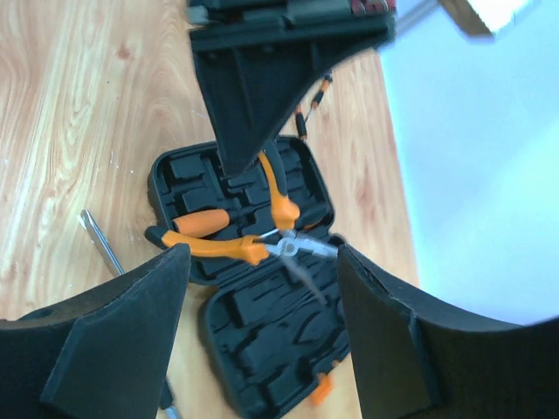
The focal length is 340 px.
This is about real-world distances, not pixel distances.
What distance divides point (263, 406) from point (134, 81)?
379 mm

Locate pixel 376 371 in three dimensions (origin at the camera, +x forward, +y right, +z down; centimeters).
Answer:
(9.2, 2.7, 4.5)

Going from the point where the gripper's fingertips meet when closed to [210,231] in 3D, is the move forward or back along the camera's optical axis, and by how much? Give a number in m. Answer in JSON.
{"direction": "forward", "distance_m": 0.208}

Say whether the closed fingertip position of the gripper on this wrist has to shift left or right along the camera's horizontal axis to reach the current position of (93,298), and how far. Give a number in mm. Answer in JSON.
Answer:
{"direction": "left", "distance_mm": 40}

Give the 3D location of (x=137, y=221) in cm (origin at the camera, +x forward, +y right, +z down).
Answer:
(33.8, -13.9, 1.4)

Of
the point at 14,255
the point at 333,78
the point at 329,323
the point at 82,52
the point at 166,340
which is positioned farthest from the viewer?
the point at 333,78

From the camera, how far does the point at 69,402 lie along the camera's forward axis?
67 mm

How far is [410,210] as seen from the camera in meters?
0.73

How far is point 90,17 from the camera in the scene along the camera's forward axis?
368mm

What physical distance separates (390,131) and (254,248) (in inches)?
25.12

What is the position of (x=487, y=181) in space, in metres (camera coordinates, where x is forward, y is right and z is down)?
(0.629, 0.394, -0.049)

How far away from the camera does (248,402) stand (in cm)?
34.7

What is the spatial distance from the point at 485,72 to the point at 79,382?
81.5 centimetres

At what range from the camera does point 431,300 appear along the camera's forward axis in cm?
8.6

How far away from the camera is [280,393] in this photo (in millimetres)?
355

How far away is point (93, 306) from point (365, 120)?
0.71m

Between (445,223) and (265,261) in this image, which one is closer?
(265,261)

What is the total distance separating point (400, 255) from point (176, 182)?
46.3cm

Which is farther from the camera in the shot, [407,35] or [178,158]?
[407,35]

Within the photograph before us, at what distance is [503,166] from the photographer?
2.017 feet

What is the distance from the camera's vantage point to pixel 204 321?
320 mm

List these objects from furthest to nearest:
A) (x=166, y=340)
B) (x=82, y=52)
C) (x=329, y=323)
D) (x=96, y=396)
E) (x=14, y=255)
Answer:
(x=329, y=323), (x=82, y=52), (x=14, y=255), (x=166, y=340), (x=96, y=396)

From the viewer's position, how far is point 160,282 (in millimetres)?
110

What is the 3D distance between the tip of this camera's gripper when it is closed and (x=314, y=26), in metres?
0.11

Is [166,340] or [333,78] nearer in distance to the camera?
[166,340]

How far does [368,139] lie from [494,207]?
0.870ft

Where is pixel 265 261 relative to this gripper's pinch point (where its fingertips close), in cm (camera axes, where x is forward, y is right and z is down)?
(24.0, -0.6, 4.2)
